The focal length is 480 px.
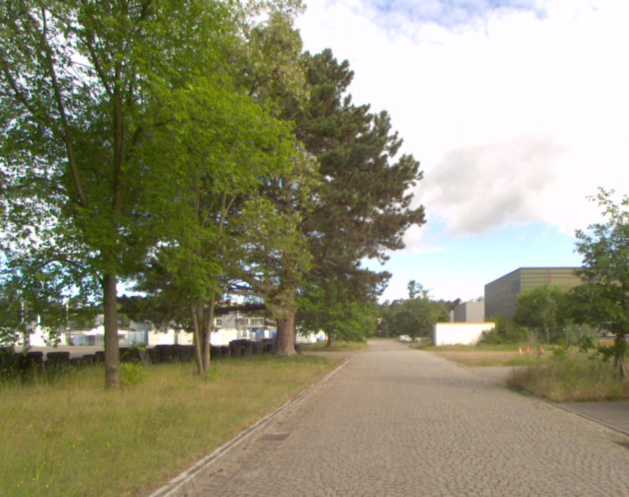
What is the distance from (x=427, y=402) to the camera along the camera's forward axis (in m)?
11.1

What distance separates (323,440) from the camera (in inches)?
292

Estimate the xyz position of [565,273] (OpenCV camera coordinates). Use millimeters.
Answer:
(33682, 3025, 60348)

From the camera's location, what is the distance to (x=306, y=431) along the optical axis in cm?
832

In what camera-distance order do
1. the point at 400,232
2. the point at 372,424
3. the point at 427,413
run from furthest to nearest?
the point at 400,232 > the point at 427,413 > the point at 372,424

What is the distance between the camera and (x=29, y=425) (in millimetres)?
7016

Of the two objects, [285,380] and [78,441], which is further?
[285,380]

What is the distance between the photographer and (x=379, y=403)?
11.1 metres

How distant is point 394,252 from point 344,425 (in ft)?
62.6

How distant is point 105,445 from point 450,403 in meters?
7.63

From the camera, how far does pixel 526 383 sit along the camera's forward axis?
12651 mm

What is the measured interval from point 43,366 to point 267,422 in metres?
9.47

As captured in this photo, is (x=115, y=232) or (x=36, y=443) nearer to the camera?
(x=36, y=443)

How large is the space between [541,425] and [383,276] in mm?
21706

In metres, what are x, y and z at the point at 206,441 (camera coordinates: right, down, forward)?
(-1.54, 2.78, 6.74)

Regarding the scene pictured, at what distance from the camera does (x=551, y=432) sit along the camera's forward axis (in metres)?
7.43

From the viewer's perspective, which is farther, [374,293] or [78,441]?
[374,293]

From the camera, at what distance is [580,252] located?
1270 cm

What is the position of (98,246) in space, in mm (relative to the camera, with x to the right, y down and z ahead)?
(-4265, 49, 10493)

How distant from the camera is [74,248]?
10618mm

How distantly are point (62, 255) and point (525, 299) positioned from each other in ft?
162

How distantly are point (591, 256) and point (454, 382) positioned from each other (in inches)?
233

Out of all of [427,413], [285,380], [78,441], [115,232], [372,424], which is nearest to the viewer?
[78,441]
